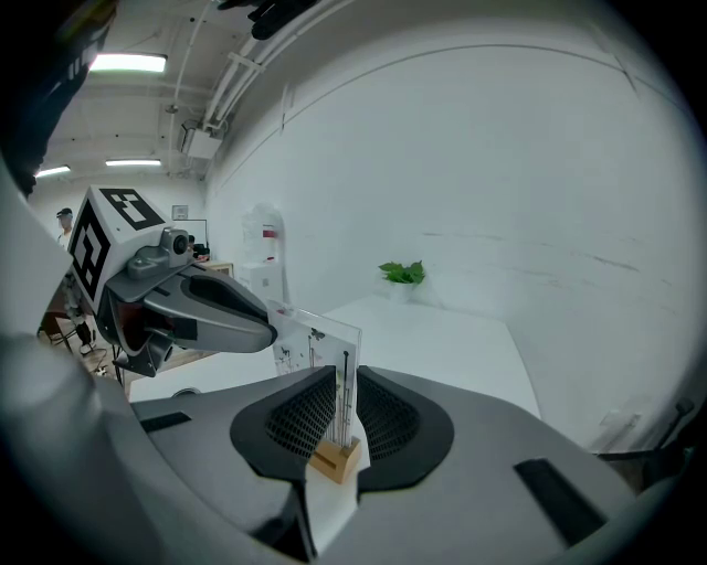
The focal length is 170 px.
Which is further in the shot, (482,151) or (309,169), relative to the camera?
(309,169)

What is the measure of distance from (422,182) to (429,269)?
37.4cm

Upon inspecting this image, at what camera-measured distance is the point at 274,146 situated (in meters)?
1.206

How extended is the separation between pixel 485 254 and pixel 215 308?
0.747 meters

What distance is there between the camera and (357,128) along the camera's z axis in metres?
0.738

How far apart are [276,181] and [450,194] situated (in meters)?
1.318

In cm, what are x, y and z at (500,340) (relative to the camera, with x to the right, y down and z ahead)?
(44.7, 18.1, 39.5)

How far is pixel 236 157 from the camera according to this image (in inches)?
69.88

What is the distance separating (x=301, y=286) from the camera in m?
1.192

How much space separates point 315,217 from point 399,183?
1.832ft

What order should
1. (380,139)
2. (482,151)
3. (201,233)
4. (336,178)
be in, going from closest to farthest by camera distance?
(482,151)
(380,139)
(336,178)
(201,233)

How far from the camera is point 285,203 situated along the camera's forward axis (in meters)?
1.176

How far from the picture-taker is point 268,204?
1.169 m

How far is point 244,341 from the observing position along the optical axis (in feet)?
0.395

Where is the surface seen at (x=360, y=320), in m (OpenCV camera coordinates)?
(0.024, 0.132, 0.547)

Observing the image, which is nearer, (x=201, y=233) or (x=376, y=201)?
(x=376, y=201)

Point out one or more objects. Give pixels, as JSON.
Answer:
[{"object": "clear-faced card", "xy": [314, 340]}]

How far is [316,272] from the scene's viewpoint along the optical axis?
3.512ft
